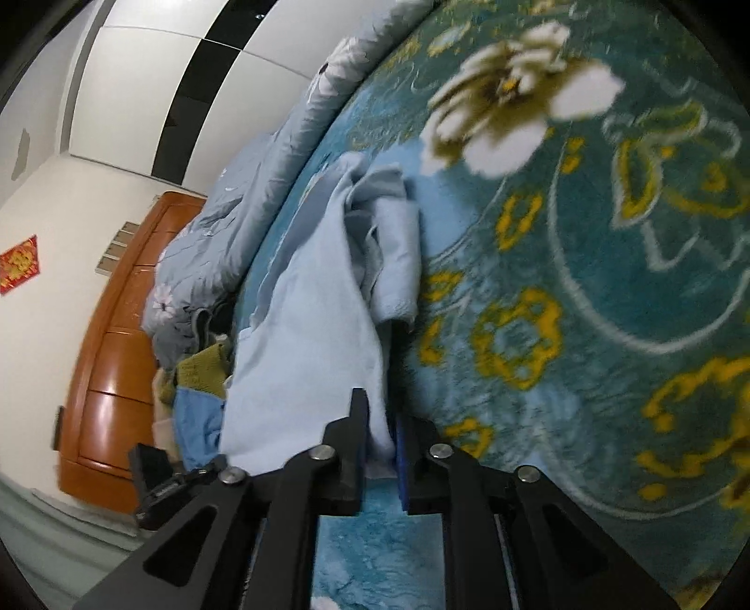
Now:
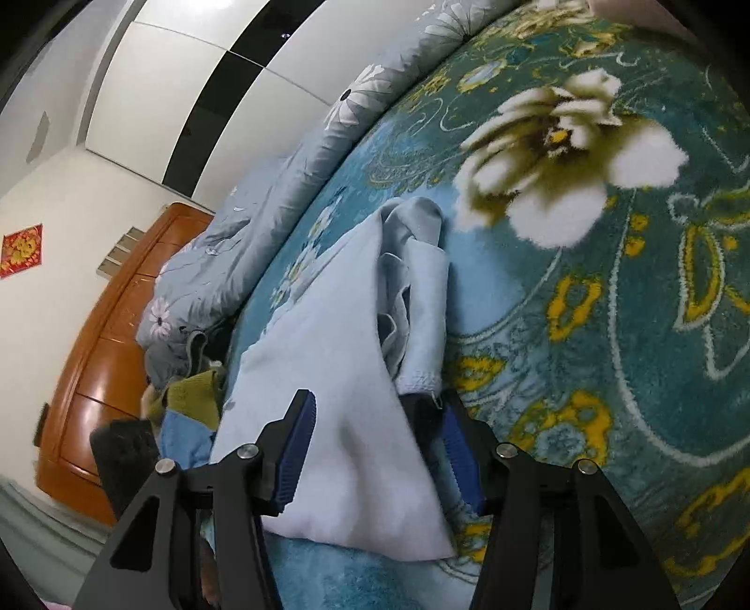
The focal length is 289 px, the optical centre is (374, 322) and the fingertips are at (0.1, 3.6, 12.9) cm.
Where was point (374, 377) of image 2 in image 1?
[356, 320]
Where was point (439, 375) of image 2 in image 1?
[414, 301]
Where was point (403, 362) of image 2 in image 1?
[379, 294]
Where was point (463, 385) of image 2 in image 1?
[429, 298]
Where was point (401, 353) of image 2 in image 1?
[377, 288]
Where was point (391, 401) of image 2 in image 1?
[370, 335]
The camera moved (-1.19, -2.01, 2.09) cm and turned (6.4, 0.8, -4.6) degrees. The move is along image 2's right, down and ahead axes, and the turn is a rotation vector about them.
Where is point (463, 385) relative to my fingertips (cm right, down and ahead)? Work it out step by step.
Same point in image 1: (429, 298)
Lens distortion: too large to triangulate
Depth by eye ≈ 11.6 cm
Right of the camera ≈ 3.8 cm
Down from the camera ≈ 2.7 cm
Offset = (right, down, depth) − fingertips = (3.8, 2.7, 11.6) − (0.1, 3.6, 12.9) = (3.7, -0.9, -1.3) cm
Would closing now pinch that exact spot? maybe
